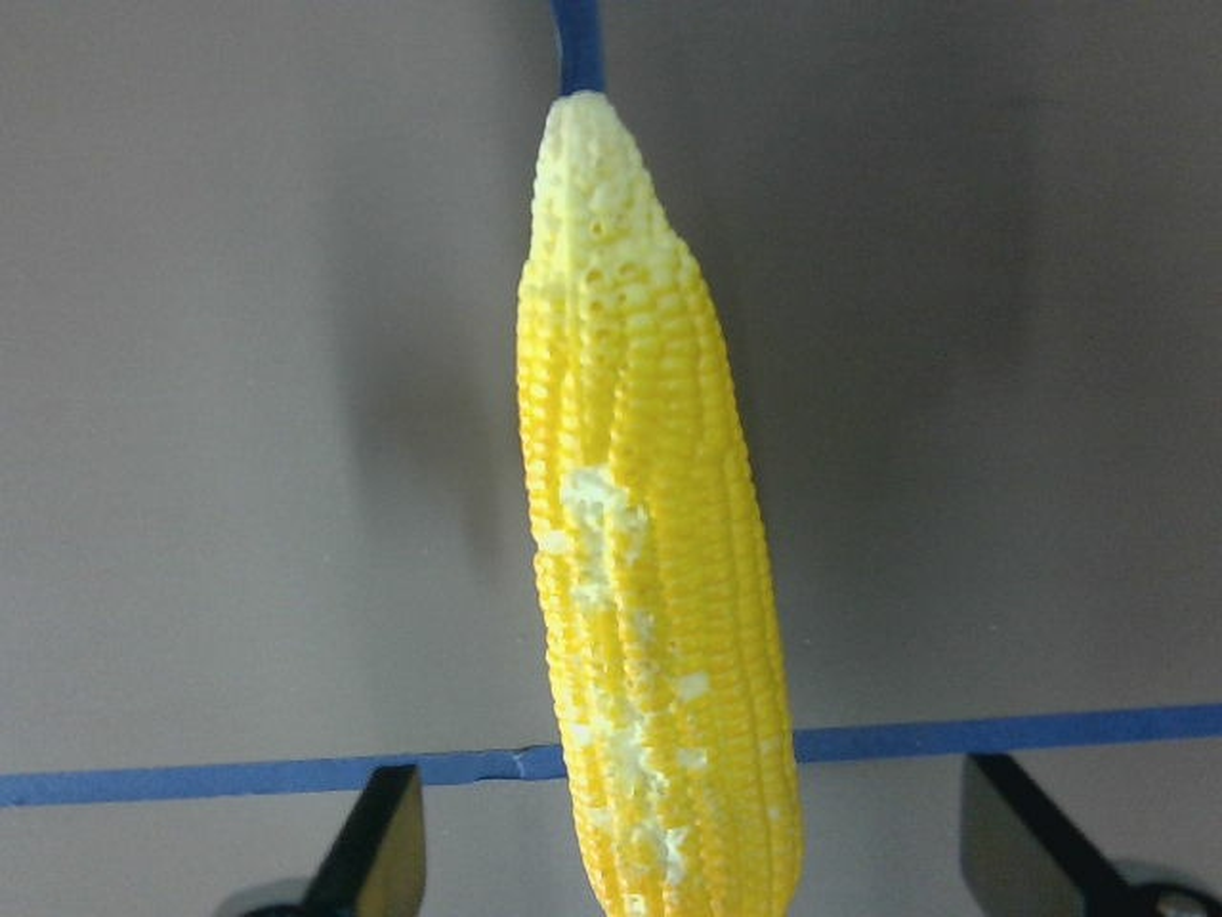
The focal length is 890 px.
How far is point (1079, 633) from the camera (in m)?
0.22
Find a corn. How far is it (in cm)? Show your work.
Pixel: (652, 558)
Edge pixels: (530, 524), (752, 494)
Apparent span = √((752 - 530)² + (524 - 494)²) = 224 px
Real span ≈ 4.6 cm
Depth = focal length × real span / apparent span = 890 × 4.6 / 224 = 18.3 cm
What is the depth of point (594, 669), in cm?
17.8
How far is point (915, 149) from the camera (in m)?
0.19
